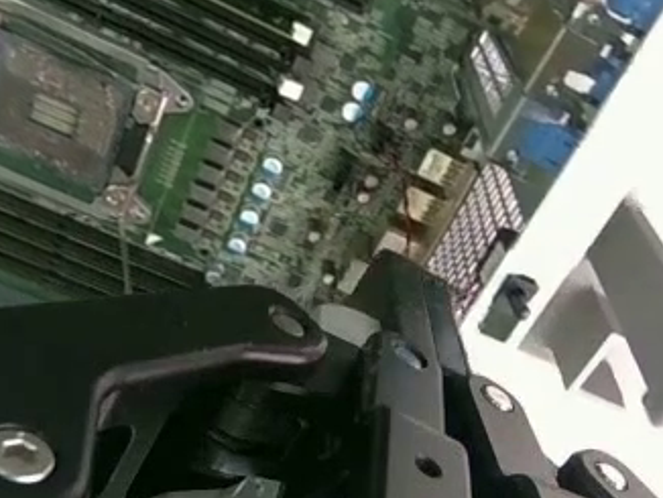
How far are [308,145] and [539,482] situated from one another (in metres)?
0.27

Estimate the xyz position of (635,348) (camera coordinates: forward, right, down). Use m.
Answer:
(0.293, 0.112, 0.037)

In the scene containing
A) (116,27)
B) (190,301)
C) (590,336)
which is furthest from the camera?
(590,336)

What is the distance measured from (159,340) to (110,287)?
11.90 inches

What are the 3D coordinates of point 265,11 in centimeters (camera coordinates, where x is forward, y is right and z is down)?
(32.7, -2.6, -9.2)

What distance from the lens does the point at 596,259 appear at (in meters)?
0.36

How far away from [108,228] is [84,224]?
11 mm

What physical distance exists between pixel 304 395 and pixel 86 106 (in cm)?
27.0

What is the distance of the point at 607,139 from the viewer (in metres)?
0.19

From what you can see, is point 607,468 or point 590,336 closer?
point 607,468

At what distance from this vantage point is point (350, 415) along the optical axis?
0.352 feet

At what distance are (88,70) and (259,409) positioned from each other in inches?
10.55

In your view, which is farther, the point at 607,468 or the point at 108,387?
the point at 607,468

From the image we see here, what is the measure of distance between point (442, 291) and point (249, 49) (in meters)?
0.20

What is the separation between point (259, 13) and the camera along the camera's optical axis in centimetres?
32.7

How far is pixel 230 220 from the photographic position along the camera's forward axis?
0.37 metres

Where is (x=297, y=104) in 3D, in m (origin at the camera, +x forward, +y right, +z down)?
(0.342, -0.014, -0.059)

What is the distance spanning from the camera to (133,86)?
0.34 m

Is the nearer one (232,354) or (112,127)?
(232,354)

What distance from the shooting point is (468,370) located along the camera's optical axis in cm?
12.9

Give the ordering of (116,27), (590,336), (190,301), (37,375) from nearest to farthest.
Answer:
(37,375) < (190,301) < (116,27) < (590,336)

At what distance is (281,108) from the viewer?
0.34 m

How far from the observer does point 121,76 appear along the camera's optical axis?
341mm
